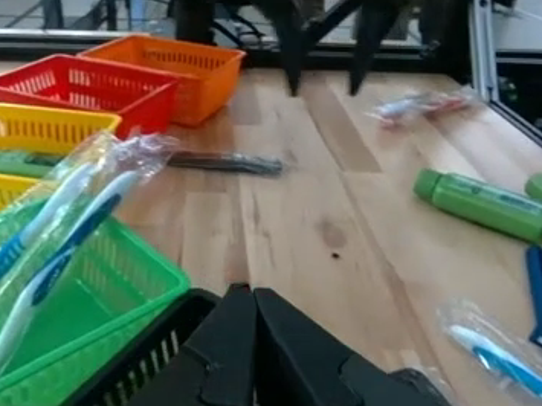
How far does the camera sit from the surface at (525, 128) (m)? 0.604 meters or so.
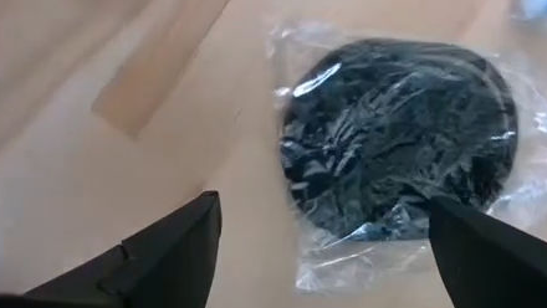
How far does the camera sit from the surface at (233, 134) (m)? 0.148 meters or so.
